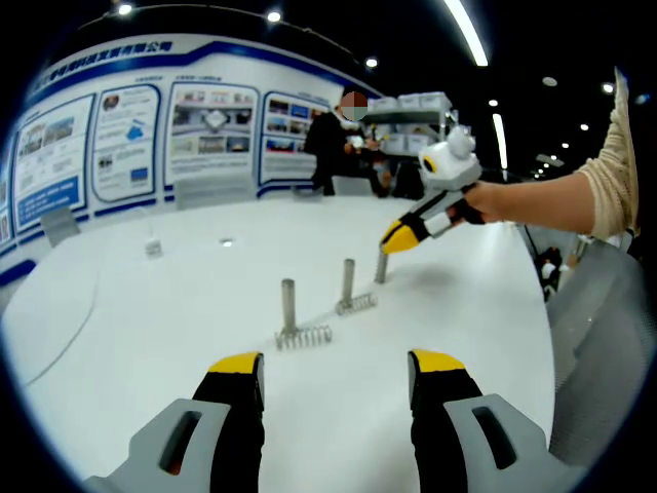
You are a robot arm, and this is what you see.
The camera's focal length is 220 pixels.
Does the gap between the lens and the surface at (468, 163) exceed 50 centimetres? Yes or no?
No
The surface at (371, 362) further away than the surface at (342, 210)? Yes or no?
No
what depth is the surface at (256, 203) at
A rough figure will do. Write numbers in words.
Ninety-seven centimetres
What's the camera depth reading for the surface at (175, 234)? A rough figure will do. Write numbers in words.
Forty-seven centimetres
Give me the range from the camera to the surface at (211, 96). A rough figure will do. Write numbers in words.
One hundred forty-six centimetres
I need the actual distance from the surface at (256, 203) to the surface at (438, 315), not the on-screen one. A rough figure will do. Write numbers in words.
Ninety-four centimetres
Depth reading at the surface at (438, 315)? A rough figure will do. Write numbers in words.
Twenty-four centimetres
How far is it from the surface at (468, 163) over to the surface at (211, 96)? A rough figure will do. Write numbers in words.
Two hundred twenty-nine centimetres
